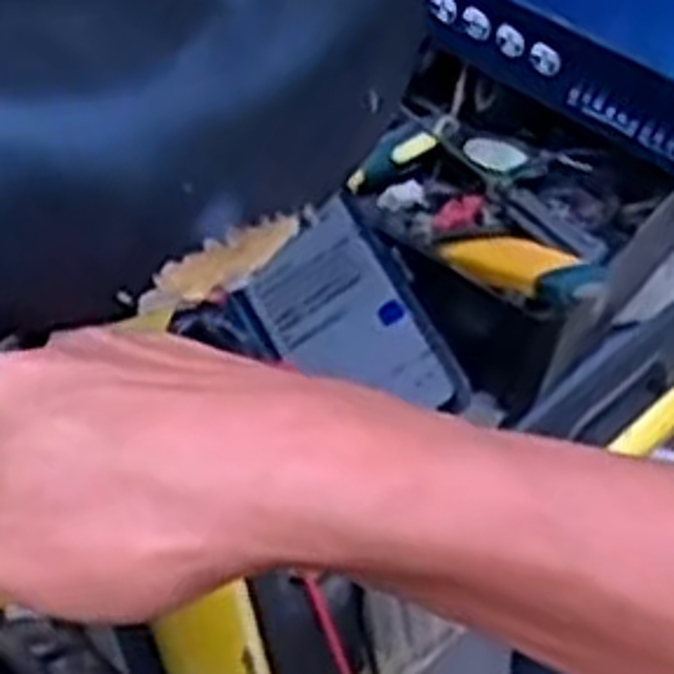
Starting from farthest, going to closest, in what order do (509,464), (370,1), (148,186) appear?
(370,1)
(148,186)
(509,464)

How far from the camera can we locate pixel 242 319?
2.461 ft

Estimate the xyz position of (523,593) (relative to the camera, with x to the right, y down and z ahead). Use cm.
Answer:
(4.3, 6.0, 35.1)

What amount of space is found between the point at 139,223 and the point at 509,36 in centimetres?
44.8

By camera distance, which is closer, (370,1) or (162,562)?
(162,562)

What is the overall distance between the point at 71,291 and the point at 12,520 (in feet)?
0.250

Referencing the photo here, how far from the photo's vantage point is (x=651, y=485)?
35.3cm

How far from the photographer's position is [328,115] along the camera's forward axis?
0.478m

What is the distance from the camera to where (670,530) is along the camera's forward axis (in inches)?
13.62

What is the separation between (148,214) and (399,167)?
44.3cm

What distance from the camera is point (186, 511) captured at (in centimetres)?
35.7

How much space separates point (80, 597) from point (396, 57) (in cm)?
23.8

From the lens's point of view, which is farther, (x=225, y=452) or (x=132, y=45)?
(x=132, y=45)

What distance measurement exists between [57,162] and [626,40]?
452mm

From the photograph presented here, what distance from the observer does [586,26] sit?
2.581 feet

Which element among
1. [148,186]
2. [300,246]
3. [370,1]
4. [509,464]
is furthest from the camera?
[300,246]

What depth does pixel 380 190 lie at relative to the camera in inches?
33.36

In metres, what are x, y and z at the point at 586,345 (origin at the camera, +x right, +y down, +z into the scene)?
(0.141, 0.004, 0.841)

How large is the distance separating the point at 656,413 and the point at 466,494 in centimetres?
59.4

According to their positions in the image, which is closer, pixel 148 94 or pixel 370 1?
pixel 148 94

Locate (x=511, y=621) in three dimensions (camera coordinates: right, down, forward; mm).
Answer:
(42, 68, 363)

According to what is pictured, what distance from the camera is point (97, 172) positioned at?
41.0 centimetres

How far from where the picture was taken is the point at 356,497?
1.138 feet
